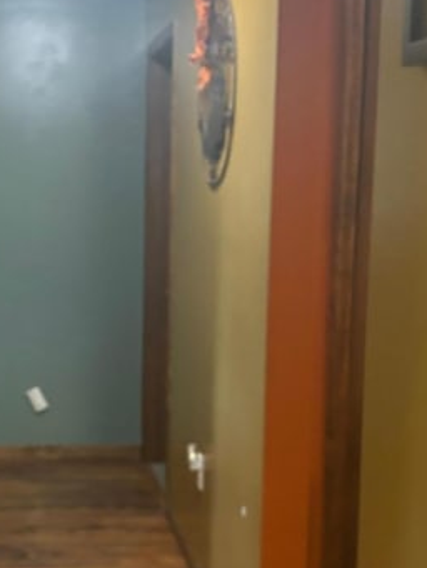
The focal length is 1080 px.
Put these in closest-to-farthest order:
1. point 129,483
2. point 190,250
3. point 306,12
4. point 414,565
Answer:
point 414,565 < point 306,12 < point 190,250 < point 129,483

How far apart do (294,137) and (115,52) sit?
8.91ft

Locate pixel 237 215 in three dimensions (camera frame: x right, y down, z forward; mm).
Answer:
(67, -194, 3155)

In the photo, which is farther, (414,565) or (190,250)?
(190,250)

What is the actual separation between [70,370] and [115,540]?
1277 mm

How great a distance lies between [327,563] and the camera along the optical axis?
284 cm

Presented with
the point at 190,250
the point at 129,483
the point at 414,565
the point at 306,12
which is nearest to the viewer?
the point at 414,565

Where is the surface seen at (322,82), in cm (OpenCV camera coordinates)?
(26, -49, 272)

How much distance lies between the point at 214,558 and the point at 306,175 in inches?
55.6

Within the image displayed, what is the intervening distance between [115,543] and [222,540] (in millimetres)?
932

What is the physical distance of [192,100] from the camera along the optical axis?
394 cm

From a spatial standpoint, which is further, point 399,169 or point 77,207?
point 77,207

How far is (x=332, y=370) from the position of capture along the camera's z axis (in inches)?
111

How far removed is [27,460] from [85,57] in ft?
6.48

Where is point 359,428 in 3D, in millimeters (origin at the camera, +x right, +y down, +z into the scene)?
(377, 379, 2842)

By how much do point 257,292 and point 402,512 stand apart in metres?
1.14

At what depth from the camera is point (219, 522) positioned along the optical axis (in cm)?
341

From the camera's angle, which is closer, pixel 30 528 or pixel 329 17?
pixel 329 17

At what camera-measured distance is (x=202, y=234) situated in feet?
12.3

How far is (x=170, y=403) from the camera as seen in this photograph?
451 centimetres

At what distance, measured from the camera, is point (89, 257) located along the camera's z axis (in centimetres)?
529

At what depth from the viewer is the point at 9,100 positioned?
517 centimetres

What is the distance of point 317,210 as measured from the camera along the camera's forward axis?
2.76 metres
